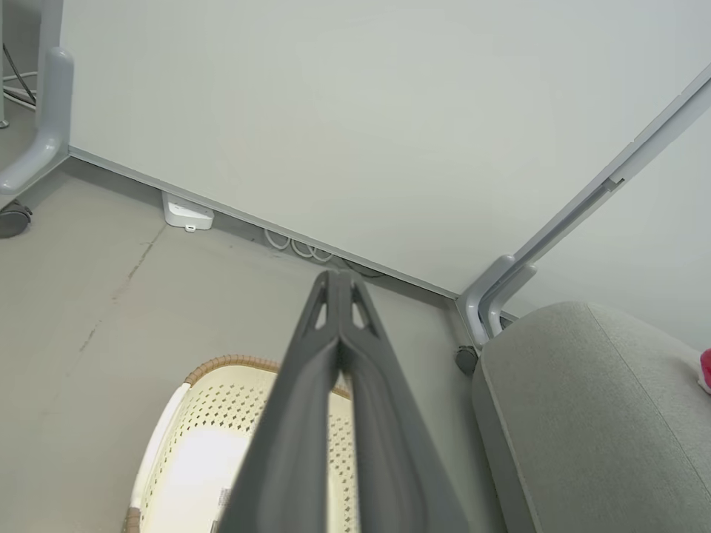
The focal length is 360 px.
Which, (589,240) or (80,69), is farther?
(589,240)

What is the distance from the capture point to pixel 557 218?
31.67 inches

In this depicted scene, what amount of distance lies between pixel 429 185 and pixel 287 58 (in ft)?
1.145

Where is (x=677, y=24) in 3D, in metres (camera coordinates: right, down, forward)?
(0.519, -0.389, 0.550)

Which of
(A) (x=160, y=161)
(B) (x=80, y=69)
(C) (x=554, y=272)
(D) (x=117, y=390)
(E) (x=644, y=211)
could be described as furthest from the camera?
(C) (x=554, y=272)

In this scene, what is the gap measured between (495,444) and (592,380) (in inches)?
8.36

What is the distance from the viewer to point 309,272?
2.758 feet

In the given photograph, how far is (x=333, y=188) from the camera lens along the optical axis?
0.719 meters

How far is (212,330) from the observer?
61.3 cm

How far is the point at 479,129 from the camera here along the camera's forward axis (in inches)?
25.76

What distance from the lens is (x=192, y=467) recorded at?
1.490ft

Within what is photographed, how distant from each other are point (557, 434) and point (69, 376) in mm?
679

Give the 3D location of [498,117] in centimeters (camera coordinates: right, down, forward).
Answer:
(25.5, -26.7, 64.1)

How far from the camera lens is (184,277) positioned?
656mm

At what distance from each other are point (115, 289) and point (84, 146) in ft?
0.931

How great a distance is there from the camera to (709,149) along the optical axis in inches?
27.60

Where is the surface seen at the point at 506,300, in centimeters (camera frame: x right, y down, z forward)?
(40.1, 9.1, 97.2)

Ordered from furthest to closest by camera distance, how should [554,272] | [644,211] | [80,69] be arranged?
[554,272] > [644,211] > [80,69]

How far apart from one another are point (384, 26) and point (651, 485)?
702 millimetres

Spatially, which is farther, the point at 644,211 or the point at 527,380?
the point at 644,211

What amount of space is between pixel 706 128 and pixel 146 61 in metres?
1.017

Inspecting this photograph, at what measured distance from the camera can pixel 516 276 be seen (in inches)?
36.30

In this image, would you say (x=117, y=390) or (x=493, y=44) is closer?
(x=117, y=390)
